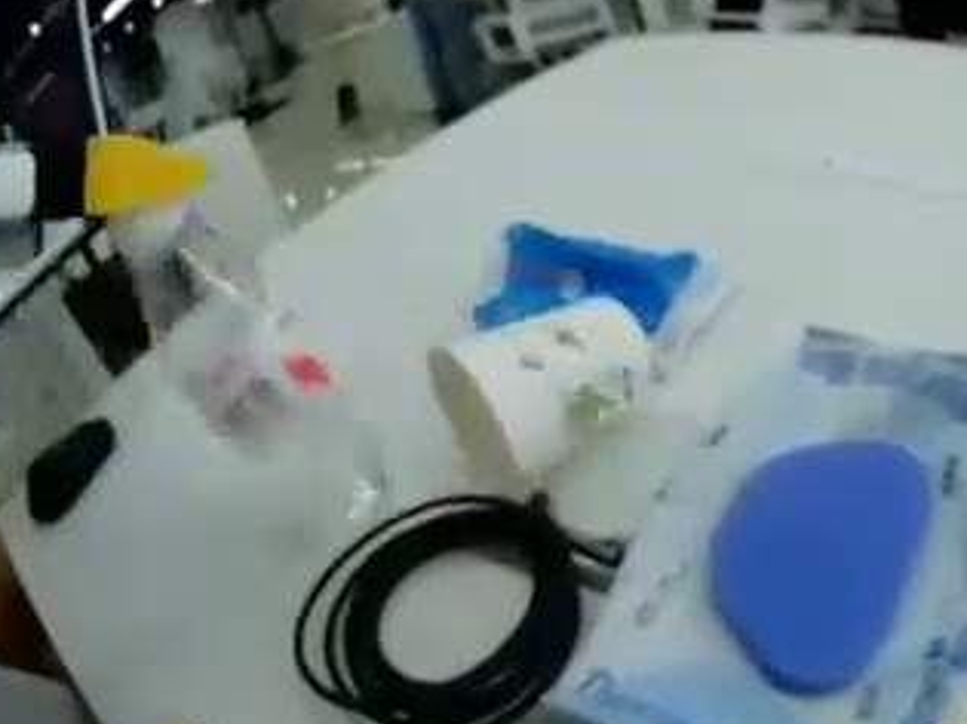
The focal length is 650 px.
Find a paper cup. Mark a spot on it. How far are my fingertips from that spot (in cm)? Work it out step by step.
Where the fingertips would meet: pixel (616, 722), depth ≈ 12.8 cm
Paper cup: pixel (526, 391), depth ≈ 24.4 cm
Ahead = object depth - fingertip depth = 24.4 - 12.8 = 11.6 cm
Right of the fingertips ≈ -2.5 cm
Down from the fingertips ≈ -8.0 cm
Total distance = sqrt(ahead^2 + right^2 + down^2) = sqrt(11.6^2 + (-2.5)^2 + (-8.0)^2) = 14.3 cm
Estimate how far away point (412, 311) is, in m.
0.429
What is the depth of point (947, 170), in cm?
41.9
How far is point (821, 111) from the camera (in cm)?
54.9
